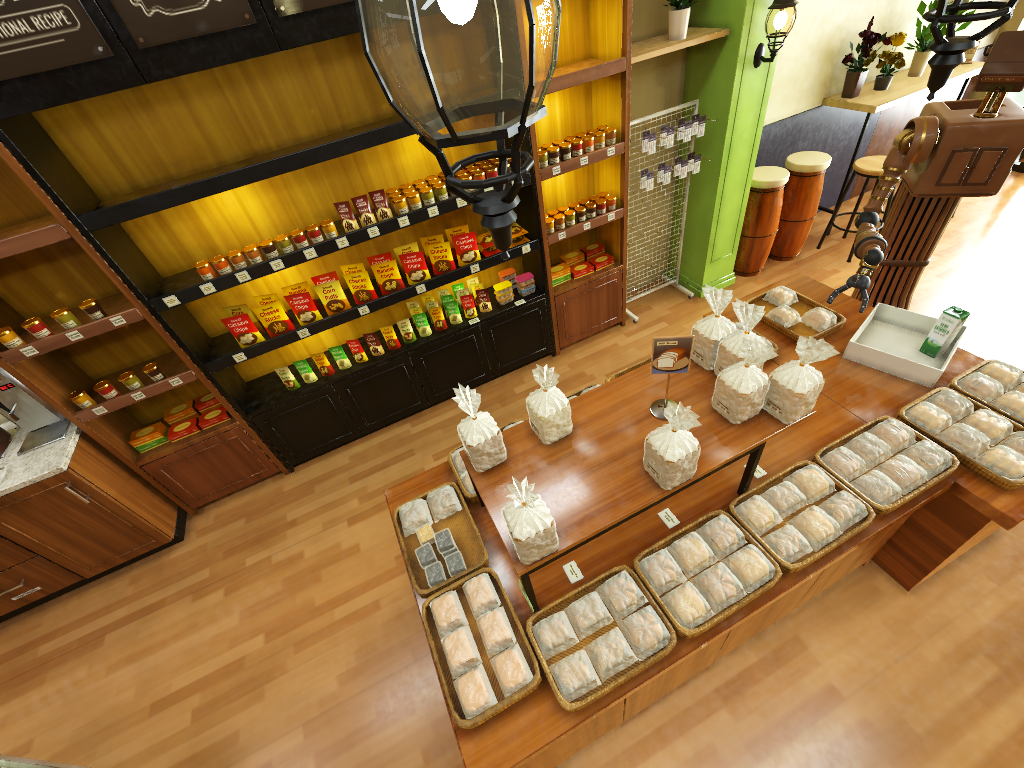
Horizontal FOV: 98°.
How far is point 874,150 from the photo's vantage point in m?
4.281

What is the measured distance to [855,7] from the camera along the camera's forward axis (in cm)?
329.1

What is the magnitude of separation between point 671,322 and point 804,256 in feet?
4.940

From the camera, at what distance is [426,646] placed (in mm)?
2175

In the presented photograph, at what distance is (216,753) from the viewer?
1.997 metres

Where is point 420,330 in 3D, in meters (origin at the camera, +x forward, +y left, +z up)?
(2.949, 0.606, 0.354)

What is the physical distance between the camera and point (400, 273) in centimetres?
289.0

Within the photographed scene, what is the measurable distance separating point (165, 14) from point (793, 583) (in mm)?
2950

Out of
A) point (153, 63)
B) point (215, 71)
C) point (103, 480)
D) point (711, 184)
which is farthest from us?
point (711, 184)

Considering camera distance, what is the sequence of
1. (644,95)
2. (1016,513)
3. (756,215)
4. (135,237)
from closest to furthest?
(1016,513) → (135,237) → (644,95) → (756,215)

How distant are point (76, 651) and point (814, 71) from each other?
6225mm

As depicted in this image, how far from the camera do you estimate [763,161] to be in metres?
3.766

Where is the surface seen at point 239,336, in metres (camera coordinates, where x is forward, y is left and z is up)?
(2.478, 1.516, 0.264)

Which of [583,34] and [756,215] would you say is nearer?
[583,34]

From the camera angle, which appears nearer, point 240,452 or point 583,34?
point 583,34

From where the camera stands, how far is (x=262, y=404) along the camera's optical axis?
9.032 feet

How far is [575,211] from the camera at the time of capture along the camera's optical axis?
2.921m

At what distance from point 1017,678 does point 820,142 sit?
3.998 m

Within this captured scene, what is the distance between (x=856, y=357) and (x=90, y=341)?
3.906 m

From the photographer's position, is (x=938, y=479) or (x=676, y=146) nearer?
(x=938, y=479)

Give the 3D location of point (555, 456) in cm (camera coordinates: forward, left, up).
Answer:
(151.3, -14.8, -24.6)

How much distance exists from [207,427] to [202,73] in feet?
6.109

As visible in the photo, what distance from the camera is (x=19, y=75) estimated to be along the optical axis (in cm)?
156.2
